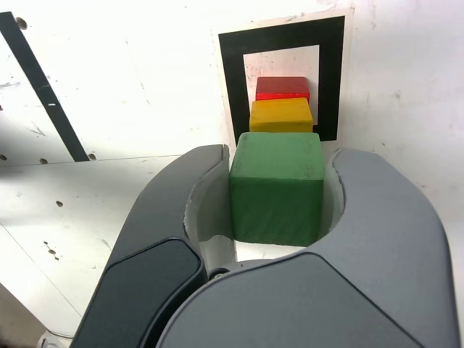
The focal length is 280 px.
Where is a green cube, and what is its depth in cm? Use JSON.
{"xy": [271, 185], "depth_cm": 11.0}
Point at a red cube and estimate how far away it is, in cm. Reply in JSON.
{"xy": [270, 87], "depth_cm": 22.2}
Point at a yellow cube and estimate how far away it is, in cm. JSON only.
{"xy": [276, 115], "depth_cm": 19.0}
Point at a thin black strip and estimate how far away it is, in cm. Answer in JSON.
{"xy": [15, 39], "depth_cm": 24.9}
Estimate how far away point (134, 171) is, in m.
0.322
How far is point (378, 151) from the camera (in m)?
0.272
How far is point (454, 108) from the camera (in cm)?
24.1
